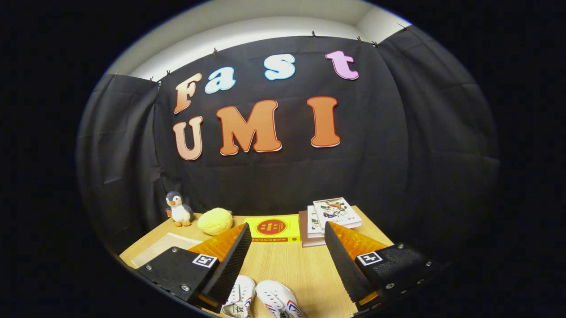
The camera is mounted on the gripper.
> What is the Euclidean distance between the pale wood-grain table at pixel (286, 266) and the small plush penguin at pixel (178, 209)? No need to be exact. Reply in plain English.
roughly 64 centimeters
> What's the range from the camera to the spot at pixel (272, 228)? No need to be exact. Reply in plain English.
53 centimeters from the camera.
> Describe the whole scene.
A wide fisheye view shows a pale wooden table in front of a black curtain with large colourful letters reading "Fast UMI". On the table are a plush penguin, a fuzzy yellow object, a flat yellow item with a red design, some stacked books or boxes, and a pair of white shoes. Two gripper fingers with black-and-white markers reach in from the bottom of the view.
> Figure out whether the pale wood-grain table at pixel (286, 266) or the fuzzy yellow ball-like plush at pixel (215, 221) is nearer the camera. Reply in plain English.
Pretty sure it's the pale wood-grain table.
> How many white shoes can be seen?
Two shoes.
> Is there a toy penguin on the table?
Yes, a toy penguin stands at the left side of the table.
